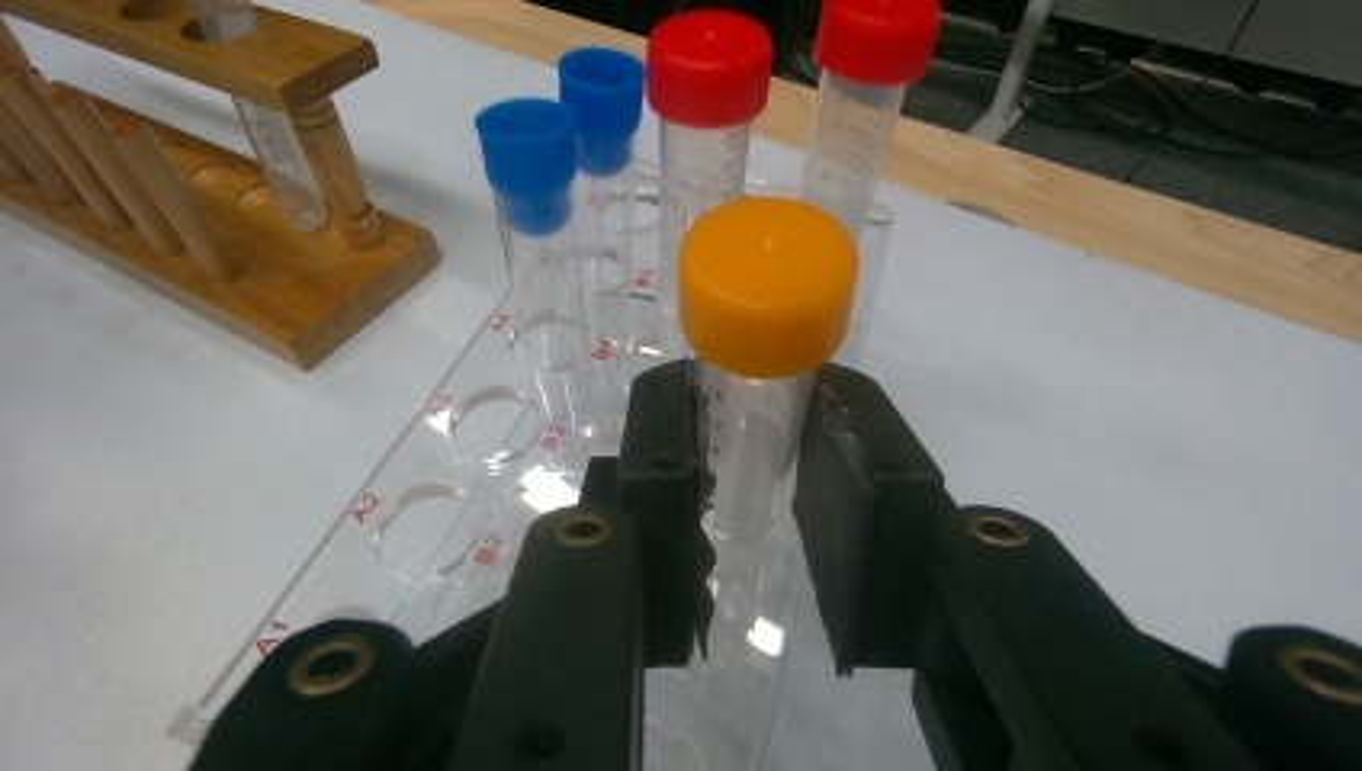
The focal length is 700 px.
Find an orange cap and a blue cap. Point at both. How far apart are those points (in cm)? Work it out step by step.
Orange cap: pixel (769, 248), depth ~ 6.7 cm
Blue cap: pixel (521, 123), depth ~ 11.5 cm
Gap in the image plane ~ 4.6 cm
Depth gap = 11.5 - 6.7 = 4.8 cm
Total distance = sqrt(gap in the image plane**2 + depth gap**2) = sqrt(4.6**2 + 4.8**2) = 6.6 cm
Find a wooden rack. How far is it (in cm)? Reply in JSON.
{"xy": [120, 194], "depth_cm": 22.8}
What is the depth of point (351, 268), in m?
0.246
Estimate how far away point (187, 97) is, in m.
0.352
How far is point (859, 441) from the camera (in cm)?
8.0
